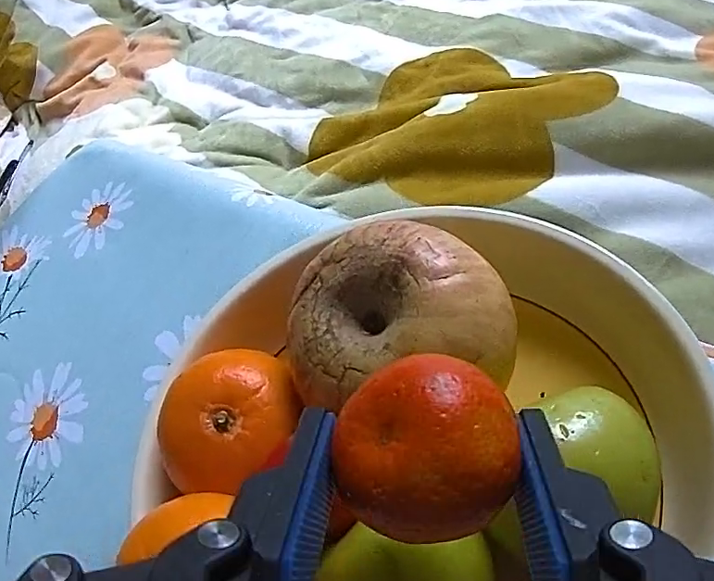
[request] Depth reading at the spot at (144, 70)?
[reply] 78.0 cm.
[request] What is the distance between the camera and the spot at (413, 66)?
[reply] 60.4 cm.
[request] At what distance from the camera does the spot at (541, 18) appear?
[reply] 58.8 cm.
